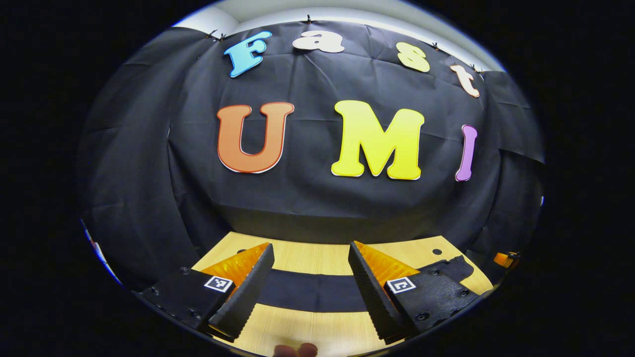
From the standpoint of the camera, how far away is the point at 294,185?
0.548m

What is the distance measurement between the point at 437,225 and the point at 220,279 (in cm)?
85.9

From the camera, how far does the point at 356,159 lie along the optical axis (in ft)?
1.699

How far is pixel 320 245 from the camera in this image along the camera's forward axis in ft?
2.044

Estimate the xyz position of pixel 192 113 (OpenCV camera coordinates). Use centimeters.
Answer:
(-54.8, -34.2, 47.6)

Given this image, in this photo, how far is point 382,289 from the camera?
0.212 feet

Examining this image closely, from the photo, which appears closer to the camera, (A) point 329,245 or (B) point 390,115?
(B) point 390,115

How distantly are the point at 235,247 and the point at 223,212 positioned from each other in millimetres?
176

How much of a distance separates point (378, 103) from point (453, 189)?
0.558 metres

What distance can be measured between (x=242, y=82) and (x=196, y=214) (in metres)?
0.719

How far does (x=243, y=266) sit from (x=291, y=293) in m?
0.372

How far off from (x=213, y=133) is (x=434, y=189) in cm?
96.2

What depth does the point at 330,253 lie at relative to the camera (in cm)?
57.4

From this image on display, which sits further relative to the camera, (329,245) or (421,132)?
(329,245)

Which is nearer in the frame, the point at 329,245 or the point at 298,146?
the point at 298,146

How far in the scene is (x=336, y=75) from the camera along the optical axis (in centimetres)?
45.7

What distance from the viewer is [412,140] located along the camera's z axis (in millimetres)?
491

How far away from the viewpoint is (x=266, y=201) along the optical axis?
0.556 metres

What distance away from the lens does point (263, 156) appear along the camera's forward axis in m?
0.534

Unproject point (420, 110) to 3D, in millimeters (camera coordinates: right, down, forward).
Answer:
(410, -319, 467)

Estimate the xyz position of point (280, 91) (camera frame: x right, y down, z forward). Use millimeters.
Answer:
(-136, -385, 494)
